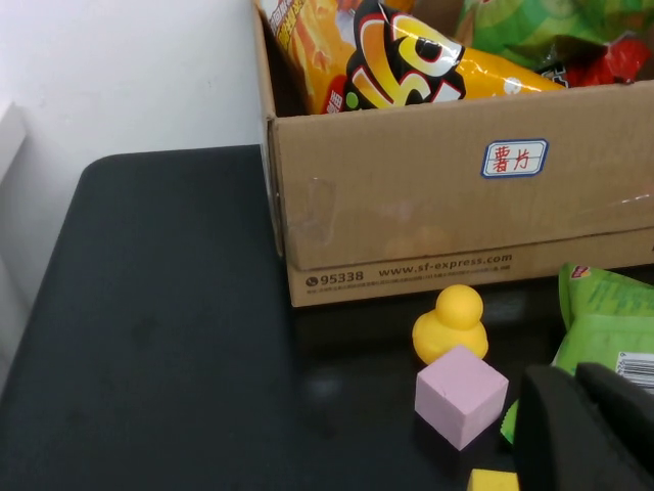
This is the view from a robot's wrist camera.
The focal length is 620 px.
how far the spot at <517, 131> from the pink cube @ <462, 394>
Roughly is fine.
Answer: They're about 15 centimeters apart.
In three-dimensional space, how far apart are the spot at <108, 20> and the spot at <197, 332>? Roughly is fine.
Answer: Close to 29 centimeters.
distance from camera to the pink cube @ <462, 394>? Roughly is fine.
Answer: The depth is 35 centimeters.
